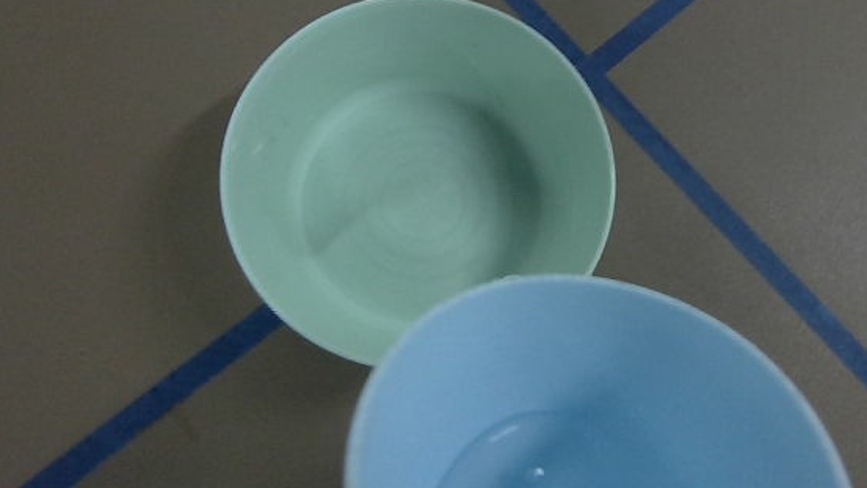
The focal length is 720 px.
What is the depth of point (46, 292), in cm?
24.0
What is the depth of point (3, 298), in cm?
23.9
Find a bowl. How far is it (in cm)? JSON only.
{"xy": [419, 152], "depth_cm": 26.0}
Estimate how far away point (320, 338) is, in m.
0.207
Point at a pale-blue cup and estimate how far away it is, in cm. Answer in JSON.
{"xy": [547, 404], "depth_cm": 17.5}
